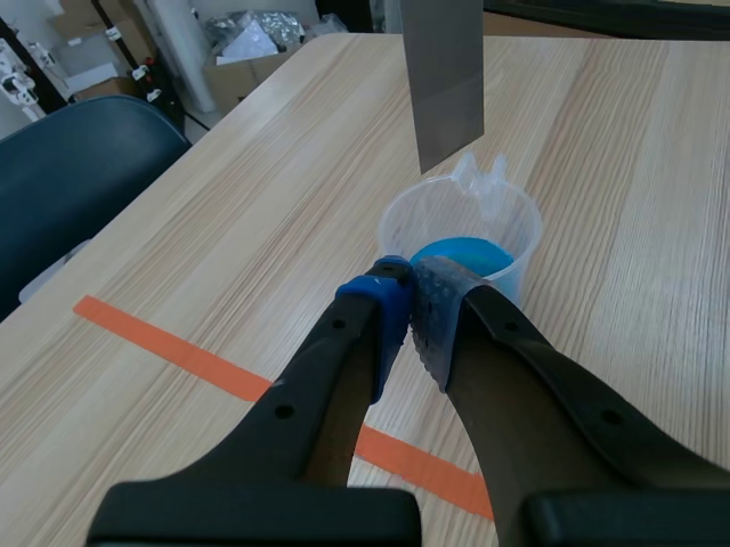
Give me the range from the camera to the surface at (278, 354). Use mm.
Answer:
333 mm
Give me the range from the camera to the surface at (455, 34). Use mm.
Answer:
185 mm
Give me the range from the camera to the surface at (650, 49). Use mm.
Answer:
493 mm
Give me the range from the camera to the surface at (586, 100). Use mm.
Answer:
457 mm
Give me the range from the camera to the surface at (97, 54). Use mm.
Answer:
1999 mm
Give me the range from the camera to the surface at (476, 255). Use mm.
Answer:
315 mm
